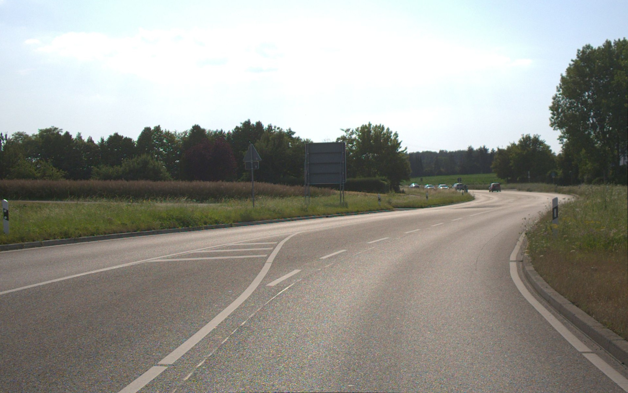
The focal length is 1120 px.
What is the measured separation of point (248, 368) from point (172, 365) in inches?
25.8

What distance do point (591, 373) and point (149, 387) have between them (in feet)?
11.8

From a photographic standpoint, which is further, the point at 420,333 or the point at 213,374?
the point at 420,333

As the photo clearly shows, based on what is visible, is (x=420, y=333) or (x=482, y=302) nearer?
(x=420, y=333)

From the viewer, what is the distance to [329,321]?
12.4 meters

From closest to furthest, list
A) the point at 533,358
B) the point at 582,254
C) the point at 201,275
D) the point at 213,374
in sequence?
the point at 213,374
the point at 533,358
the point at 201,275
the point at 582,254

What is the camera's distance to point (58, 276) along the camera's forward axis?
17.7 metres

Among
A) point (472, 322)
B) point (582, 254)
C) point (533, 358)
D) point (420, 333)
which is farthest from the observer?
point (582, 254)

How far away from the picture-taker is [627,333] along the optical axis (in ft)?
34.5

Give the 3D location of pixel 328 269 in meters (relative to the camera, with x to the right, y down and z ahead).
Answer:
(0.30, 1.35, 19.74)

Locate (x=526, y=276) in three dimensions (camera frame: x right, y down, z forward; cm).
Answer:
(351, 137, 1834)

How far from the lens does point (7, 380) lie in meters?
8.46

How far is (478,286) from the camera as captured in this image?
16492 mm

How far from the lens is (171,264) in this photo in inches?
809

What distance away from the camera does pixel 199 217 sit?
3797cm

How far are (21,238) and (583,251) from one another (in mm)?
12814

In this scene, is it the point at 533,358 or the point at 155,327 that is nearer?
the point at 533,358

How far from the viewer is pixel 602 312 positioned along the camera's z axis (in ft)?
39.7

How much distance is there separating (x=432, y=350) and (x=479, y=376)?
4.31ft

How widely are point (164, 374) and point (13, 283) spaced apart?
8075 millimetres

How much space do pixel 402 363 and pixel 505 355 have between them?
1.11 metres

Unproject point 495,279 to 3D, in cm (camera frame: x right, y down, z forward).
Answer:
(293, 138, 1788)

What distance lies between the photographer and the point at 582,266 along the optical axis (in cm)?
1745
